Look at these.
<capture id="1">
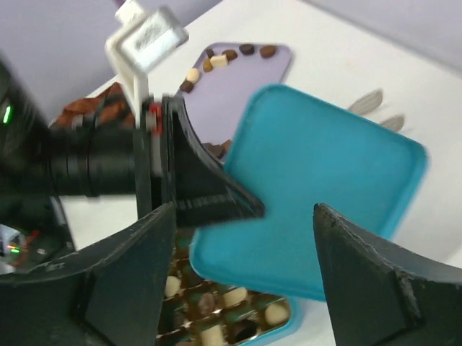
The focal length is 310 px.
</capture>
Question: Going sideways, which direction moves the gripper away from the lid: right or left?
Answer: left

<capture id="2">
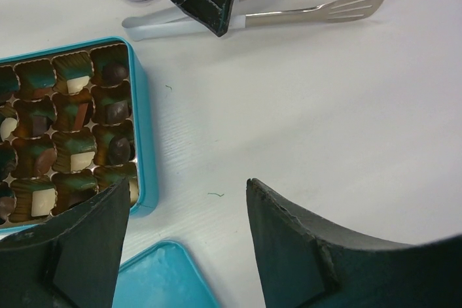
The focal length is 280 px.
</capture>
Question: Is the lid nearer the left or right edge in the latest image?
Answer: left

